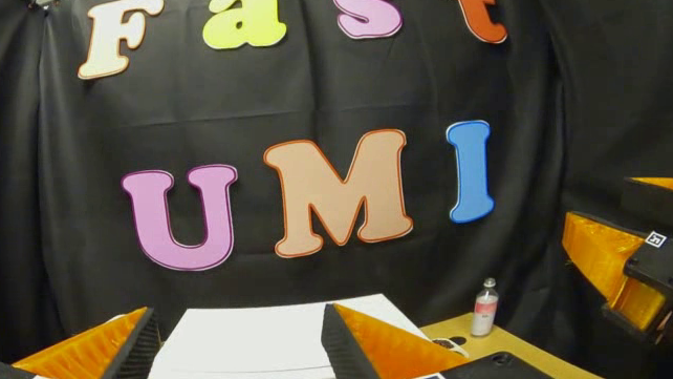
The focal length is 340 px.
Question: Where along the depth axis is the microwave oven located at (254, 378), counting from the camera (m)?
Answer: approximately 0.360 m

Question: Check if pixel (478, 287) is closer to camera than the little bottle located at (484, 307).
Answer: nope

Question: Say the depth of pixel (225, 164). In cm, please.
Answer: approximately 76.4 cm

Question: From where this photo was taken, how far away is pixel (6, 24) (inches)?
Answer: approximately 18.6 in

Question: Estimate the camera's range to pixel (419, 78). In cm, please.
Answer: approximately 84.8 cm

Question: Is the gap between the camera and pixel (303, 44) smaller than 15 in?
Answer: nope

